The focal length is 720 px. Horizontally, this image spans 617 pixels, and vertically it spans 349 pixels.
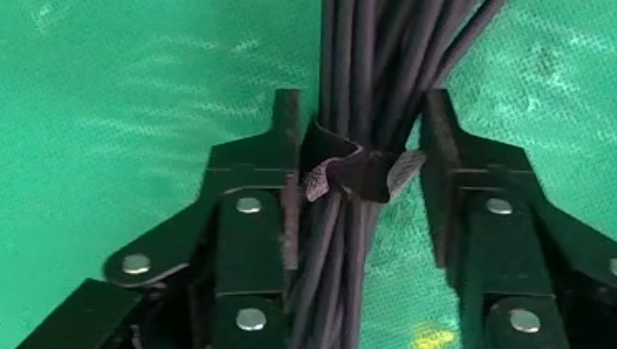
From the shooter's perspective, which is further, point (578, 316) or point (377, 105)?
point (377, 105)

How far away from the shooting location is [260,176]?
13.2 cm

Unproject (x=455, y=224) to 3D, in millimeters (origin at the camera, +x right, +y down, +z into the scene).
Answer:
(26, 9, 129)

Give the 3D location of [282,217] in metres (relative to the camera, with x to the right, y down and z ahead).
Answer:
(-0.004, 0.007, 0.122)

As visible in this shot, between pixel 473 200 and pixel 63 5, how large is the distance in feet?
0.384

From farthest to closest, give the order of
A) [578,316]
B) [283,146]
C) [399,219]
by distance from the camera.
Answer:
1. [399,219]
2. [283,146]
3. [578,316]

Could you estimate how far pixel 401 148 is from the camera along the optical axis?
168 millimetres

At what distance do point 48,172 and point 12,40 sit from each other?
36 millimetres

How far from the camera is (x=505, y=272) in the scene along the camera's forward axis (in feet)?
0.341

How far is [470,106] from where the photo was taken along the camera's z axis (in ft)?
0.597

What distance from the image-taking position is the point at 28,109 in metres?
0.189

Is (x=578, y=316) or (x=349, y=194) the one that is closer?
(x=578, y=316)

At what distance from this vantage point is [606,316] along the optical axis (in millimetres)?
104

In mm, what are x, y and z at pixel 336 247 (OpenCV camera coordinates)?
(7, 17, 175)

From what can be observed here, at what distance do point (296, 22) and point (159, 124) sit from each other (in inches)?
1.77

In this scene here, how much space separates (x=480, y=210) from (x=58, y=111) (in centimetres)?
11.9

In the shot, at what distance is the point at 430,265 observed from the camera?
0.197 meters

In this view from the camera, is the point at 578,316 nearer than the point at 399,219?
Yes

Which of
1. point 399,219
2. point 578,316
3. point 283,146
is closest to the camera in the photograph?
point 578,316

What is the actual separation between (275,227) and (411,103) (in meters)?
0.060

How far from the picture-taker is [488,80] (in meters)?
0.180

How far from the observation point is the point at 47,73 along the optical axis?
186 mm

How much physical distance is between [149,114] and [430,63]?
0.075m
